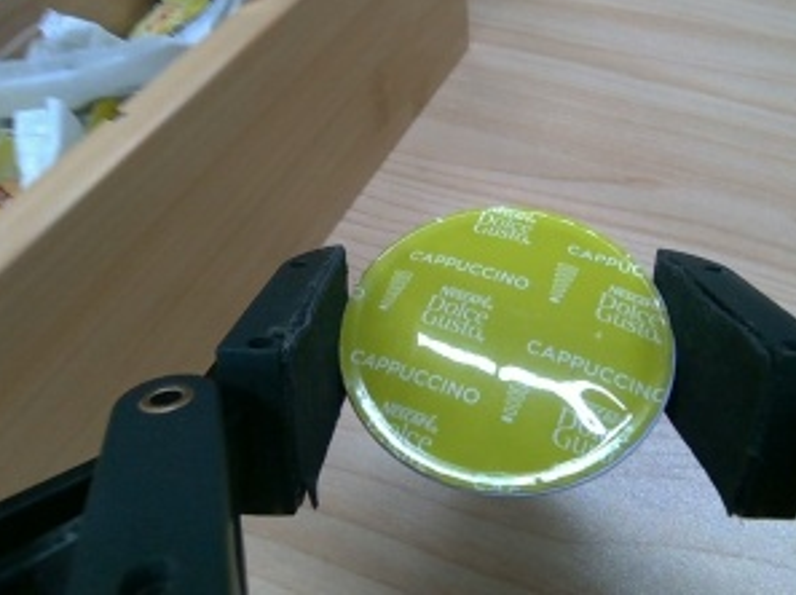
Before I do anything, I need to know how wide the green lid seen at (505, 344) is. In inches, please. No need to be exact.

roughly 2 inches

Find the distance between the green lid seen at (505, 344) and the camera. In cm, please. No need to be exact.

Its depth is about 8 centimetres.

